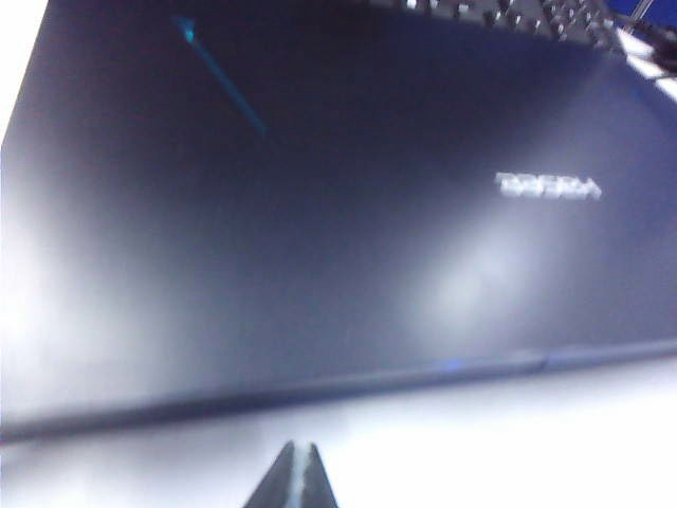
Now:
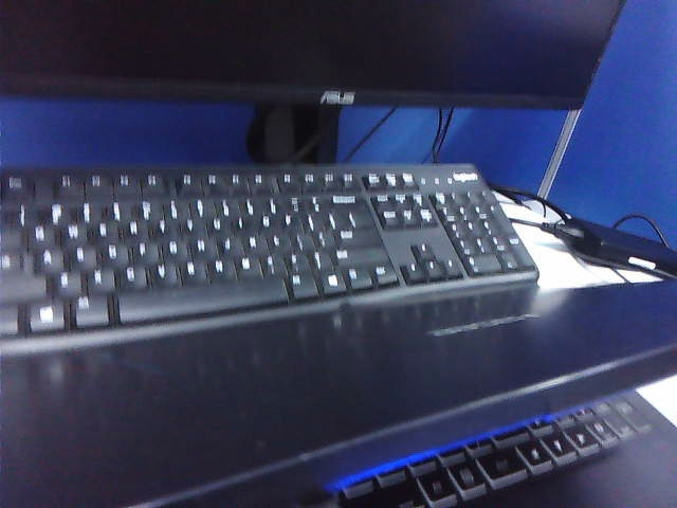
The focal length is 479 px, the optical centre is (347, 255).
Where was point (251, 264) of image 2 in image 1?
out of view
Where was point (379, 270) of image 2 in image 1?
[461, 8]
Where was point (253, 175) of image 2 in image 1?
out of view
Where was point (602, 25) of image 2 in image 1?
out of view
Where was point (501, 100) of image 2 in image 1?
out of view
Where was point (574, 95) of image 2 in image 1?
out of view
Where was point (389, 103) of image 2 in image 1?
out of view
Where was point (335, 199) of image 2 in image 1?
out of view
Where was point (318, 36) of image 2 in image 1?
out of view
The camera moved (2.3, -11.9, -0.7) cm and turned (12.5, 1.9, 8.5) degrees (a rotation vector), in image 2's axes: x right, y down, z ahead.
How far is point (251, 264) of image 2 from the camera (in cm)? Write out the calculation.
In image 1: out of view, so can't triangulate
Depth by eye ≈ 35.2 cm
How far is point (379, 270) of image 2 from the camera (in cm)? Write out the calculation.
In image 1: (461, 8)
Lens distortion: small
Corrected for the turn = (461, 8) rotated by (-12.5, -1.9, -8.5) degrees = (409, 118)
Disparity in y = 118 − 270 = -152 px
Pixels from centre = 118 − 255 = -137 px
Depth = (focal length × move down − pixels from centre × move ahead) ÷ disparity = (479 × (-11.9) − (-137) × (-0.7)) ÷ (-152) = (-5700.1 − 95.9) ÷ (-152) = -5796 ÷ (-152) = 38.1 cm
